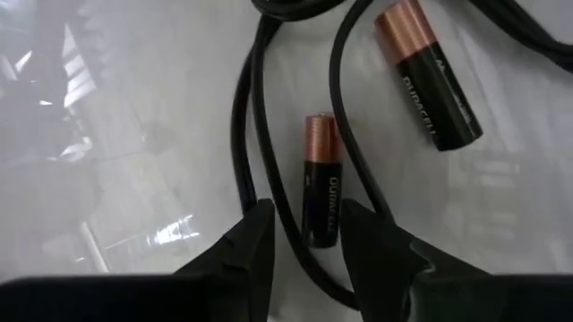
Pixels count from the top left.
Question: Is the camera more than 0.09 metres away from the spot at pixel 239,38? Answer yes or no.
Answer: yes

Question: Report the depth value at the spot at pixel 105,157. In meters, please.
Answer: 0.145

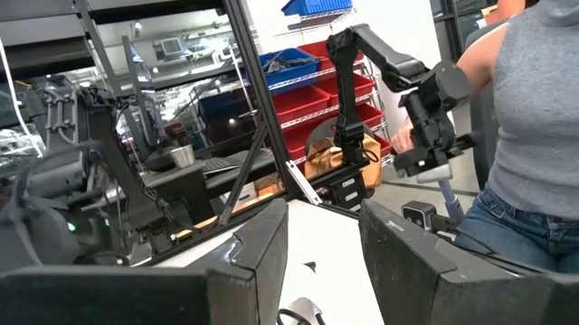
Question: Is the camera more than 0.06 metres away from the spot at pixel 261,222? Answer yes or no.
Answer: yes

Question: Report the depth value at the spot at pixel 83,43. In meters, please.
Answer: 2.195

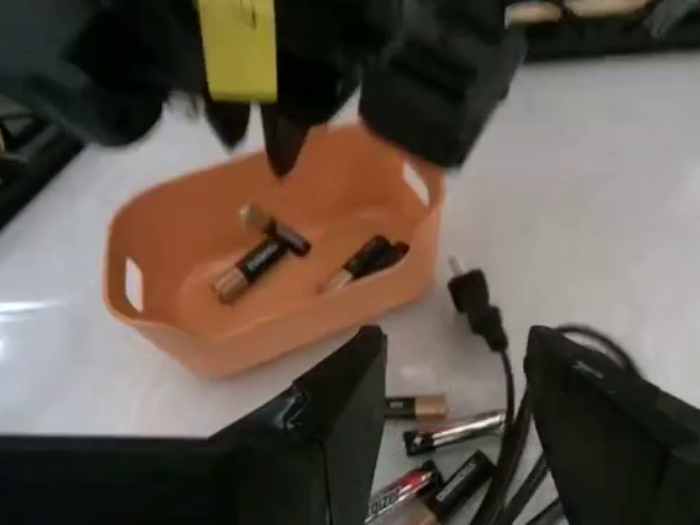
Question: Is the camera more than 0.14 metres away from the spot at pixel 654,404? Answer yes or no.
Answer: no

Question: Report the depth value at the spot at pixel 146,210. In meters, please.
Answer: 0.257

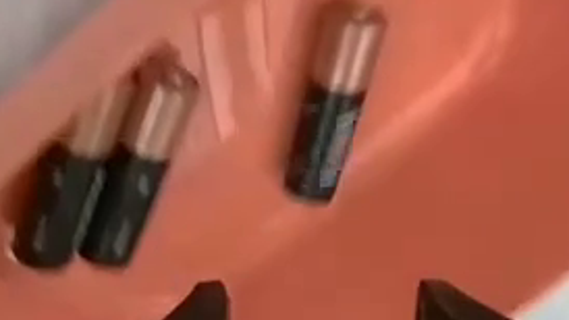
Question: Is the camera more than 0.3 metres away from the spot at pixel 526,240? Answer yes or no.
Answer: no

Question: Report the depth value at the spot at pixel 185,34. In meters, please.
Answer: 0.144

